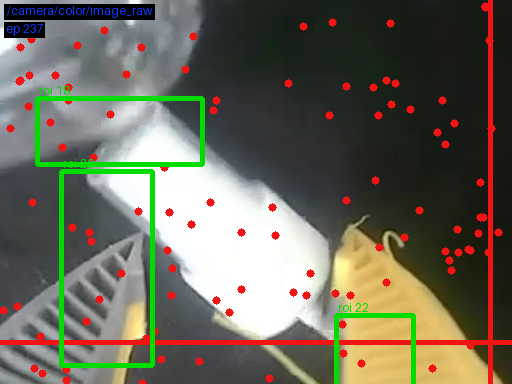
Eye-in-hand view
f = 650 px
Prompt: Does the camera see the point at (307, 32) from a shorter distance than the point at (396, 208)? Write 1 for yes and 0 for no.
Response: 1

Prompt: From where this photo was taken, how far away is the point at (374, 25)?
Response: about 0.115 m

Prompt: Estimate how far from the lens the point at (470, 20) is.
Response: about 0.116 m

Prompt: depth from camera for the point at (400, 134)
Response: about 0.126 m

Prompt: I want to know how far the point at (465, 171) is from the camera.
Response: about 0.131 m

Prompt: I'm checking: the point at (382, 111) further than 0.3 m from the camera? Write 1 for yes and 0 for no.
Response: 0

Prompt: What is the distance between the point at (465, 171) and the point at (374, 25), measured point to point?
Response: about 0.036 m

